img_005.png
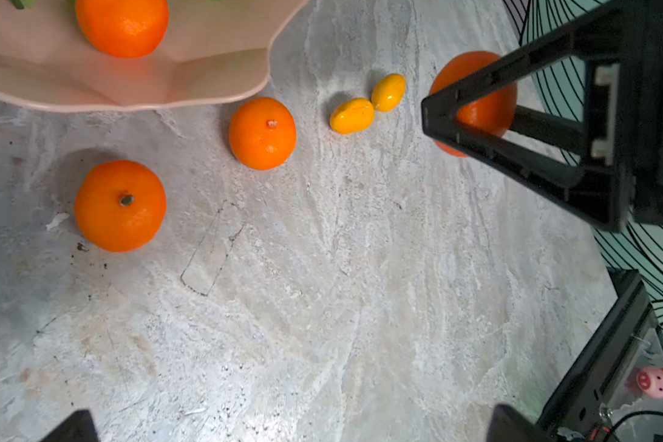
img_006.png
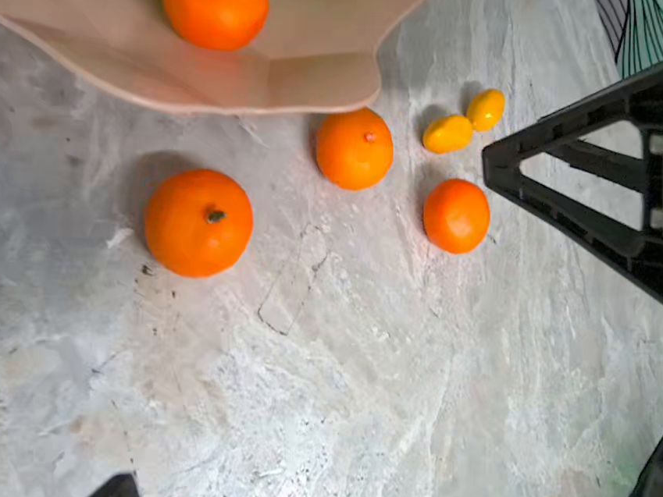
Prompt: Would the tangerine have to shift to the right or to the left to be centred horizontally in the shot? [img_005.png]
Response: right

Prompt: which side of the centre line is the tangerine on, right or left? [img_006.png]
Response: left

